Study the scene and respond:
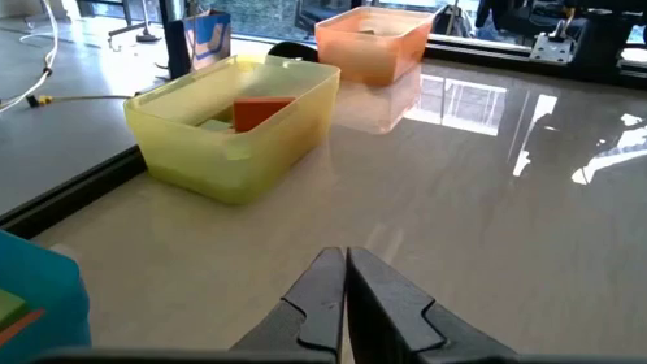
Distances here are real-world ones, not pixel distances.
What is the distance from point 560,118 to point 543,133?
52mm

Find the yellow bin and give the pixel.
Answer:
[238, 128]

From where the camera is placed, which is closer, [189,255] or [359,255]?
[359,255]

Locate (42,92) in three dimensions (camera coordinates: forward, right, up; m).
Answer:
(2.744, -1.922, 0.610)

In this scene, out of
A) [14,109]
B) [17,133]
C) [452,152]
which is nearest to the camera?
[452,152]

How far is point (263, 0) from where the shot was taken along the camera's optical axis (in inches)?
129.22

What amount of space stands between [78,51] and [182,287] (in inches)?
160.71

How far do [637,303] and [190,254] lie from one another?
0.289 m

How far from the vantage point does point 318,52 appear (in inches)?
23.94

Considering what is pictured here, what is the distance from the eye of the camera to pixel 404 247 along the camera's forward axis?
12.01 inches

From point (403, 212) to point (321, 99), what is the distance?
138 mm

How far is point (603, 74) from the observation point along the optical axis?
0.616 meters

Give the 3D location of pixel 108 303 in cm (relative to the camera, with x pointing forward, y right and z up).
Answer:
(24.6, -13.2, -7.5)

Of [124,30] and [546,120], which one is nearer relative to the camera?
[546,120]

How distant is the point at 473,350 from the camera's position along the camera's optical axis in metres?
0.058

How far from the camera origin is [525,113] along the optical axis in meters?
0.523

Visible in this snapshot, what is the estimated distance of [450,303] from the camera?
0.263 metres

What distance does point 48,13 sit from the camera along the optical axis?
148.59 inches
